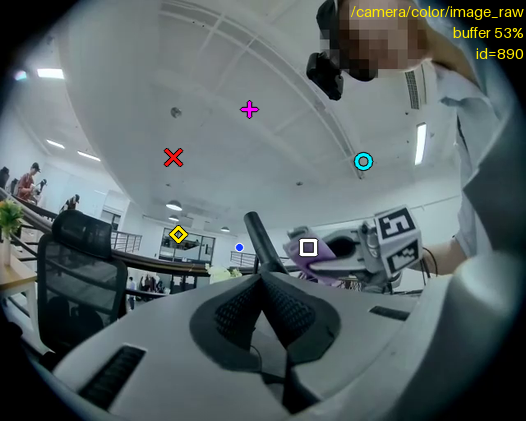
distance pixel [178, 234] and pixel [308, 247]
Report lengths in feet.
Straight line: 23.2 feet.
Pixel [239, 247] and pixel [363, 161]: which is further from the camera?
Pixel [239, 247] is more distant.
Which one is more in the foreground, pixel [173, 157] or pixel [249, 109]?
Pixel [249, 109] is the nearer one.
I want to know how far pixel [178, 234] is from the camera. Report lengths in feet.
Roughly 18.3 feet.
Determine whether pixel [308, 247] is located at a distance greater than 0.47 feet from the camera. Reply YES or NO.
YES
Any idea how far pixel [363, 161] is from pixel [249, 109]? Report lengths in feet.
That's roughly 9.6 feet.
